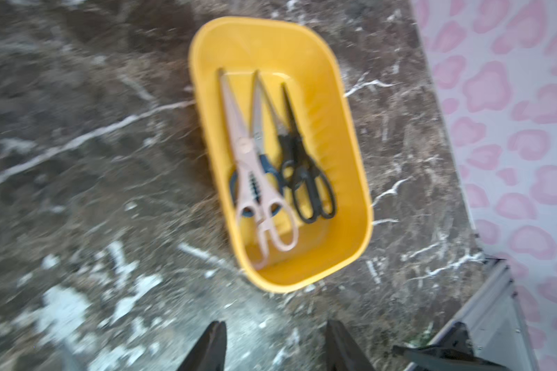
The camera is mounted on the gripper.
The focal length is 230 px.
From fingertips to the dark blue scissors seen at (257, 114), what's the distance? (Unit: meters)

0.240

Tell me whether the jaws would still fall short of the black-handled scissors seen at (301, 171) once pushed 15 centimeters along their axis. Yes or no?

Yes.

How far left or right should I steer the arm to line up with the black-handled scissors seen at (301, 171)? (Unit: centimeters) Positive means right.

2.9

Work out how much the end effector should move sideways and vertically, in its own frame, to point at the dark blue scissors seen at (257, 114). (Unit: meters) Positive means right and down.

(-0.023, -0.046)

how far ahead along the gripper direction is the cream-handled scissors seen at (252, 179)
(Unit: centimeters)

18.0

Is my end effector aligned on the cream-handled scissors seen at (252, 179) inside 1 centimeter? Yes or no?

No.

